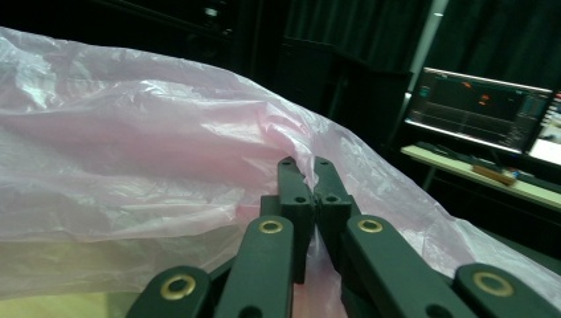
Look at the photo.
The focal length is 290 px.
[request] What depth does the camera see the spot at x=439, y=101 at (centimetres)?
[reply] 165 cm
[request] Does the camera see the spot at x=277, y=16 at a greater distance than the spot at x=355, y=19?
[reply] no
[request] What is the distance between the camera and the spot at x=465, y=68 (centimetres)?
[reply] 174 cm
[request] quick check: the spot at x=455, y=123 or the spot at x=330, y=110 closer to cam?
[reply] the spot at x=455, y=123
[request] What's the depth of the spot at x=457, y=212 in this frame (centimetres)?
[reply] 181 cm
